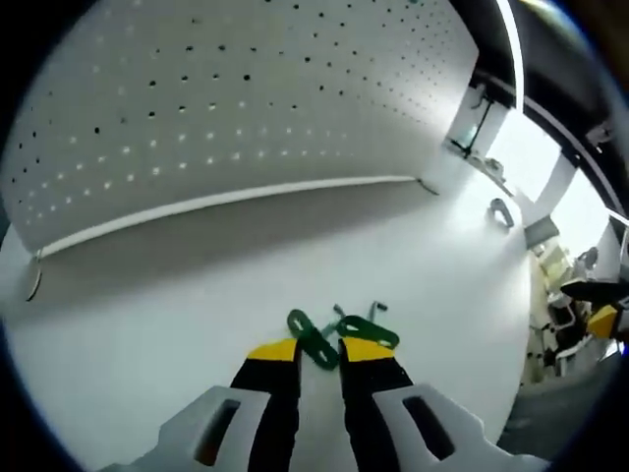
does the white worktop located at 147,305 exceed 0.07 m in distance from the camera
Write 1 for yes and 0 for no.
1
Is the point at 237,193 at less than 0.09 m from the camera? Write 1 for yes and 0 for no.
0
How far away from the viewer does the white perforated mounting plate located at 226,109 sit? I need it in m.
approximately 0.136 m
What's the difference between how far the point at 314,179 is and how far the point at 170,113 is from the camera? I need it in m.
approximately 0.147 m
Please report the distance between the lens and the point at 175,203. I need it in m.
approximately 0.167 m
